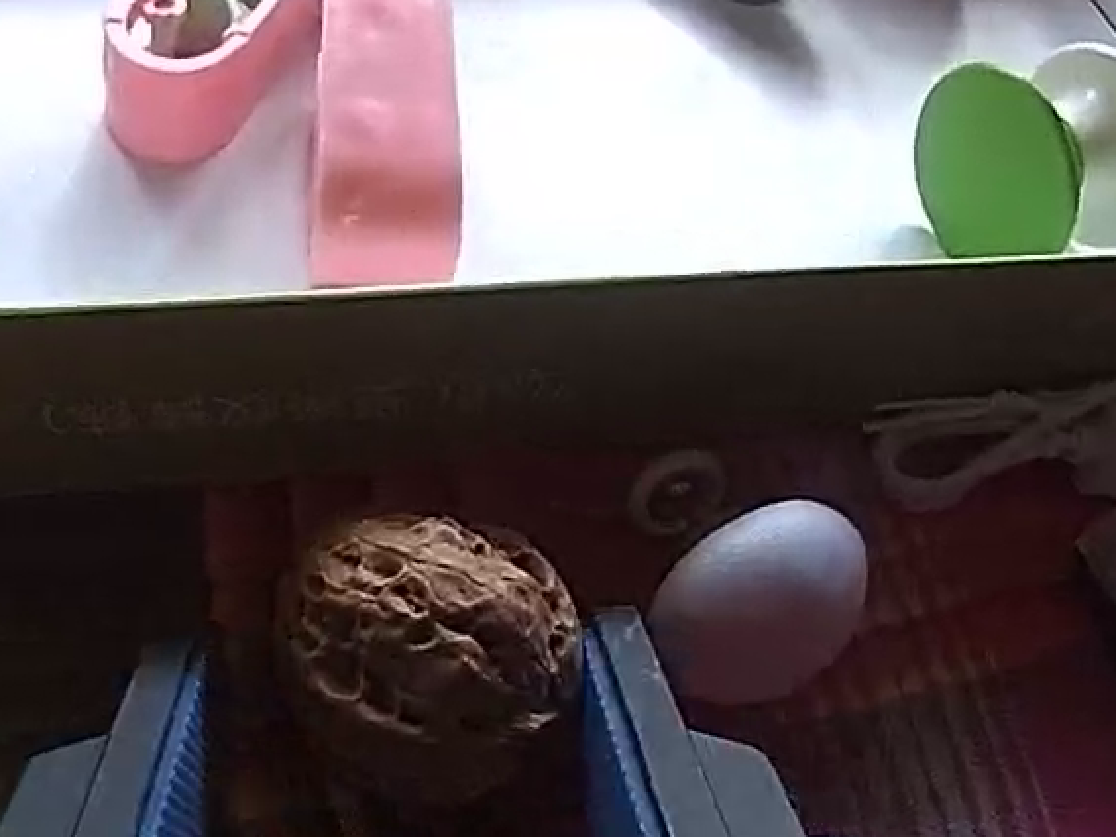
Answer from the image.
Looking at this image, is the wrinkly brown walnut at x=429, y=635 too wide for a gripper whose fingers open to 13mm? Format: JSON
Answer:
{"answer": true}
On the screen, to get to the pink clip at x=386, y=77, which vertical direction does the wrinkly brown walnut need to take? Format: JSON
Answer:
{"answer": "up"}
